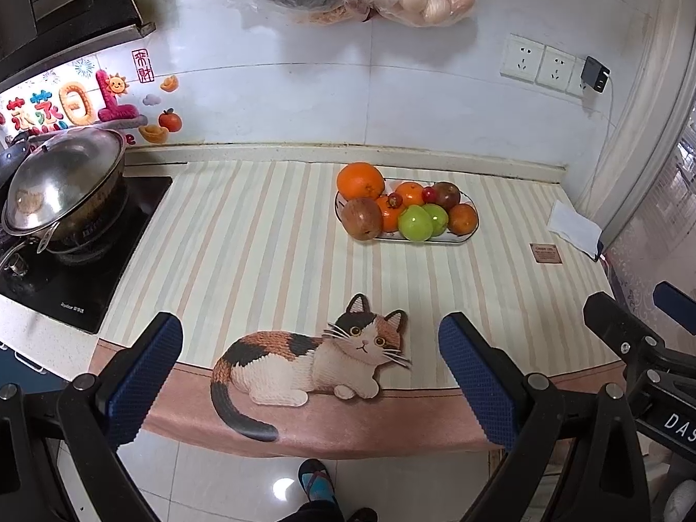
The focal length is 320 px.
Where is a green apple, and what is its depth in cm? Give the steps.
Pixel: (413, 222)
Edges: (404, 237), (428, 213)
Apparent size = sqrt((428 - 404)^2 + (237 - 213)^2) = 34 px
Real size: about 5.5 cm
Depth = focal length * real size / apparent size = 320 * 5.5 / 34 = 51.8 cm
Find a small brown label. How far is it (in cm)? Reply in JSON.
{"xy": [545, 253], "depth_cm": 50.5}
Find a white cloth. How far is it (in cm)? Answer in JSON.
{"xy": [576, 229], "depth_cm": 51.8}
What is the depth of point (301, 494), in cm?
79.5
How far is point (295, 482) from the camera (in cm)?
82.7
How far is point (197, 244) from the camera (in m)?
0.56
